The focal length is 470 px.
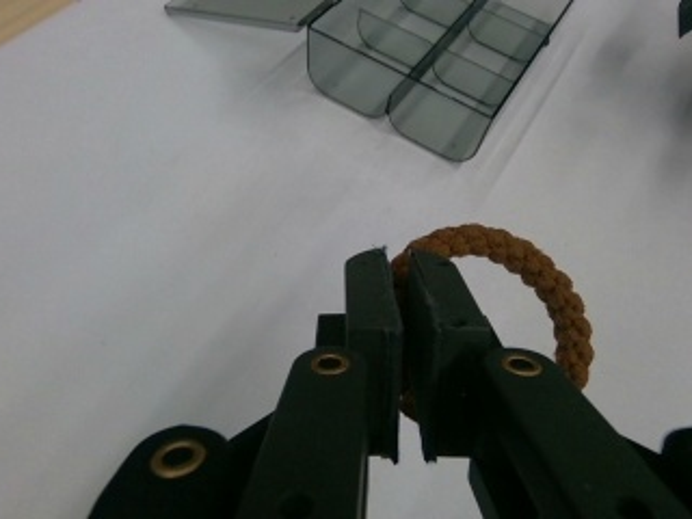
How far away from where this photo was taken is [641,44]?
0.373 metres

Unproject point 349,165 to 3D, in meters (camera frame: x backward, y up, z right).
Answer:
(-0.288, 0.058, 0.002)

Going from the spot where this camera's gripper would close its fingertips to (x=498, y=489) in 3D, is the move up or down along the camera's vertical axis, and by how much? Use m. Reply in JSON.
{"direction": "down", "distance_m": 0.026}

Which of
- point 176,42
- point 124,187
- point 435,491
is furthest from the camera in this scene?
point 176,42

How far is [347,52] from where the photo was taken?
272mm

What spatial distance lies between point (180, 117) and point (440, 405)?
0.890ft

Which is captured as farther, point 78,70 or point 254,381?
point 78,70

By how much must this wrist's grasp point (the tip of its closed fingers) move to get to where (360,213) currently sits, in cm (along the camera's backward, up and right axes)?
(-16.0, 3.4, -0.4)

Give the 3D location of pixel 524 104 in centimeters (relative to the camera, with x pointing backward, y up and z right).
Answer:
(-32.8, 10.9, 12.6)

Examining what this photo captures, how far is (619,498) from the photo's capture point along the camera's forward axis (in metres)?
0.047

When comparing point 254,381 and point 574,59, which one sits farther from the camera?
point 574,59

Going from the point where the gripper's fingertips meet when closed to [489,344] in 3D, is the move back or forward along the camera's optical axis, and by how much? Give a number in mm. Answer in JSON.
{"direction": "back", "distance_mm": 38}

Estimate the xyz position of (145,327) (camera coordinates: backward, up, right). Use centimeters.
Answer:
(-23.0, -3.3, -9.7)

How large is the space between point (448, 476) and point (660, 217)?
0.700 ft

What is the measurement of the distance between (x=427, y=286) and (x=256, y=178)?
0.687ft

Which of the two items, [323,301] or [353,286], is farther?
[323,301]

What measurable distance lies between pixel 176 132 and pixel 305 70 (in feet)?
0.325

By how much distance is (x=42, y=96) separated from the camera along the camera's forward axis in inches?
11.52

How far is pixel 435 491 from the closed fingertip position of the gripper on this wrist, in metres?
0.137

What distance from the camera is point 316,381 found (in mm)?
67

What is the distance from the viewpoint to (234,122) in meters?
0.296

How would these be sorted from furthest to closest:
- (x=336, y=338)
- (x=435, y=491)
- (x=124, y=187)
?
(x=124, y=187), (x=435, y=491), (x=336, y=338)

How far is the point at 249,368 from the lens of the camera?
226 millimetres

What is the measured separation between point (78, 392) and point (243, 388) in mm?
73

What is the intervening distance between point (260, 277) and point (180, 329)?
4.7cm

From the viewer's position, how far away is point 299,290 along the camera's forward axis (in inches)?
9.72

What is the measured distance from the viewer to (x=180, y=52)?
321 millimetres
